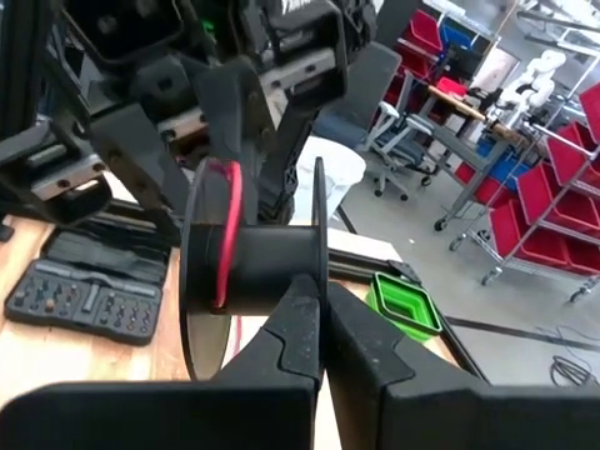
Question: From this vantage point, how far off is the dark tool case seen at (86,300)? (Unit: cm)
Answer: around 45.1 centimetres

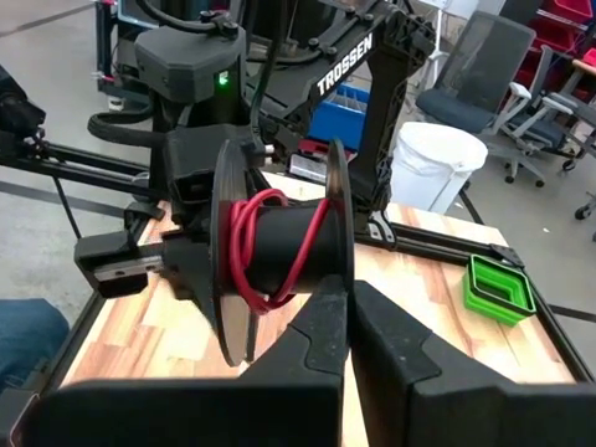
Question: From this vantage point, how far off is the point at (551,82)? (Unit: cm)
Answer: around 359.6 centimetres

